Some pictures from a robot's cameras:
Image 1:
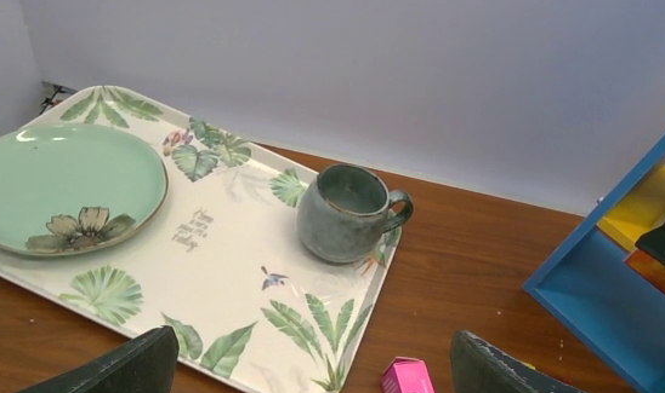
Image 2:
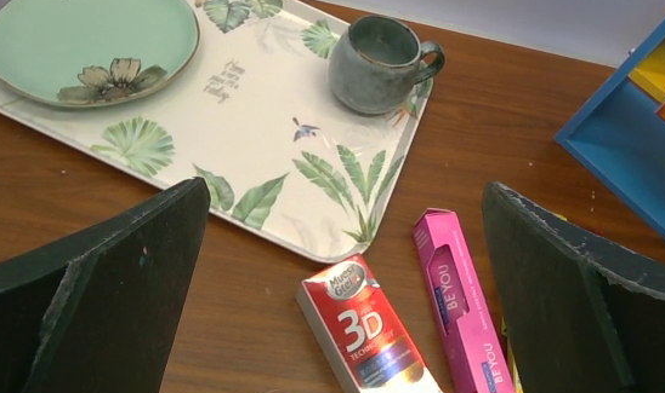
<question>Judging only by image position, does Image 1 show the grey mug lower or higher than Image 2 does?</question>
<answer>Lower</answer>
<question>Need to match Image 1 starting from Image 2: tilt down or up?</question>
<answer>Up</answer>
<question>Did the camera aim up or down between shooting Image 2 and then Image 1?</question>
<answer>Up</answer>
